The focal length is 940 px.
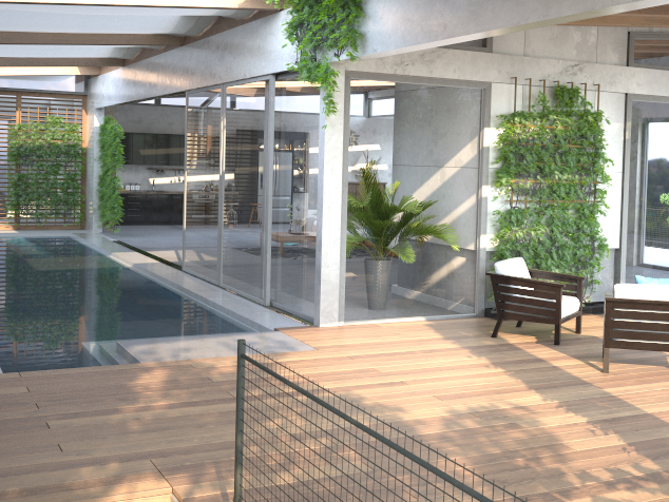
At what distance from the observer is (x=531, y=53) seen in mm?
10523

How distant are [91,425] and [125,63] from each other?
13.2 m

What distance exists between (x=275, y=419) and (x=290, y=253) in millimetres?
4528

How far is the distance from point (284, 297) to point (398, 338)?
2087 mm

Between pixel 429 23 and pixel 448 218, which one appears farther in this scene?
pixel 448 218

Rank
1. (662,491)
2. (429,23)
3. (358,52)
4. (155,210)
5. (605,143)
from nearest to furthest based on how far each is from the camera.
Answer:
1. (662,491)
2. (429,23)
3. (358,52)
4. (605,143)
5. (155,210)

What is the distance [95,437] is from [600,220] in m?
7.23

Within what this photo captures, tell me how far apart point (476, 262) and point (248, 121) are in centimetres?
340

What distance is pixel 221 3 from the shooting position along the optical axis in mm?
10276

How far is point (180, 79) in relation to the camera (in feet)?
47.4

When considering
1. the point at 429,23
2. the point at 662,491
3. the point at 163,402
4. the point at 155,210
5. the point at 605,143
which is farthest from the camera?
the point at 155,210

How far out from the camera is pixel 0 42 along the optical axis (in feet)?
43.8

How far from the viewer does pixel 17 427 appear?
604 cm

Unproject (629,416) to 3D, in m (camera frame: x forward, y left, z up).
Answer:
(6.45, -2.05, -1.15)

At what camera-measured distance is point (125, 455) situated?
217 inches

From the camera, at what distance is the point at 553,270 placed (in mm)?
10550

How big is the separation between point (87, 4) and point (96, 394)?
4678 mm

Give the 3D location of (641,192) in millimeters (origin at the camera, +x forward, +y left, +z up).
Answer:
(11425, -3825, 726)

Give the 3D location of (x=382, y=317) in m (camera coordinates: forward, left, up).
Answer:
(10.08, -0.52, -0.72)

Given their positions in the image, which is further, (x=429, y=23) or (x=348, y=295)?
(x=348, y=295)

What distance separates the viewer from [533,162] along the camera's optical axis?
1044 cm

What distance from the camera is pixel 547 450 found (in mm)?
5653

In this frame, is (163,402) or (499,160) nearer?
(163,402)
